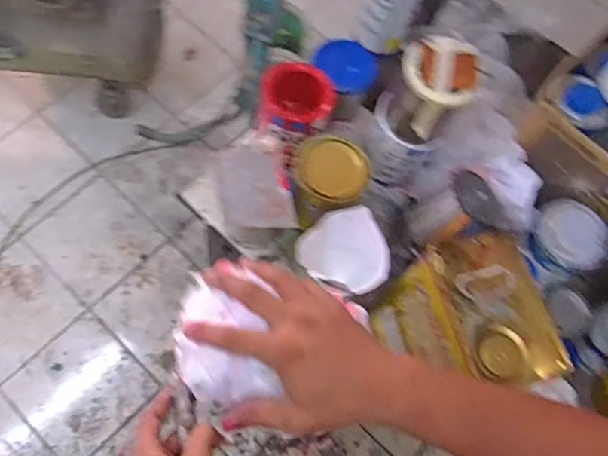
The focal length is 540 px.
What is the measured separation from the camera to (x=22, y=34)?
4.762 ft

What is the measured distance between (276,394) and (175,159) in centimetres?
137.5

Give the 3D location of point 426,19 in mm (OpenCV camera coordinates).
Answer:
(229, -393, 1066)

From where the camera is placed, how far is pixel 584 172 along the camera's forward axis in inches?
30.77

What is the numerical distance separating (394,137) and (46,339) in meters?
1.139

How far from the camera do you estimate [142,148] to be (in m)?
1.689

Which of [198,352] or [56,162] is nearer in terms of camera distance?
[198,352]

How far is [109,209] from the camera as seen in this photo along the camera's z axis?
1596 millimetres

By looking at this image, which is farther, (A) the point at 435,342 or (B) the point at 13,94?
(B) the point at 13,94

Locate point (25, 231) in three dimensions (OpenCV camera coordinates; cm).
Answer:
(-83.4, 0.9, 154.1)

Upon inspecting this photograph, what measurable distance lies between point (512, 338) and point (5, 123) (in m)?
1.647

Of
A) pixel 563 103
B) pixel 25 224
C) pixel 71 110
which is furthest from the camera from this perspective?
pixel 71 110

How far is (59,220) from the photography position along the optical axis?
5.142ft

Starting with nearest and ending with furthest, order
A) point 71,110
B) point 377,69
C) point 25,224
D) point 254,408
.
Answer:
1. point 254,408
2. point 377,69
3. point 25,224
4. point 71,110

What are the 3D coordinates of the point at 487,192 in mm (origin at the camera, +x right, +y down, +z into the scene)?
(251, -47, 766)

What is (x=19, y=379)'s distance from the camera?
1.369 meters

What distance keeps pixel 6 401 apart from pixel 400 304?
1.180 meters

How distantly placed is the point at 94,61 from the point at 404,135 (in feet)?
3.761

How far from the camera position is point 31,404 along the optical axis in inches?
53.09

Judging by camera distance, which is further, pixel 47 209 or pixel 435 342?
pixel 47 209

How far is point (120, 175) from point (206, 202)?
2.912 feet

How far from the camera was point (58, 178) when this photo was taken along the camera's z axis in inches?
63.90

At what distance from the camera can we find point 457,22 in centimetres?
105.5
